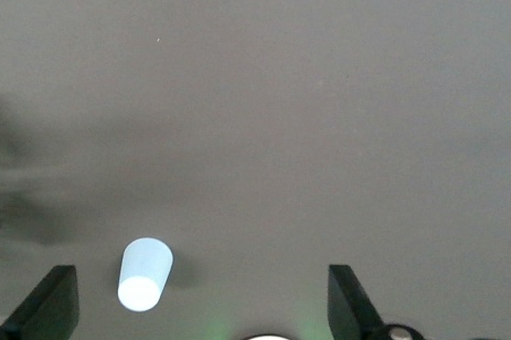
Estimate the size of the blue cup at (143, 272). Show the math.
Physical span ≈ 10.4 cm
Endpoints: (133, 310), (153, 239)
Span in pixels = √((153 - 133)² + (310 - 239)²) = 74 px
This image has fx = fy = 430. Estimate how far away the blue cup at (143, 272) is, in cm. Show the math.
Distance = focal length × physical span / span in pixels = 430 × 10.4 / 74 = 60.4 cm
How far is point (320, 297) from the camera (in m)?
0.69
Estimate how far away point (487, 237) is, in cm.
66.5
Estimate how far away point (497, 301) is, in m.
0.71
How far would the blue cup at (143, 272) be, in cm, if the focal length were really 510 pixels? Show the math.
Distance = focal length × physical span / span in pixels = 510 × 10.4 / 74 = 71.7 cm
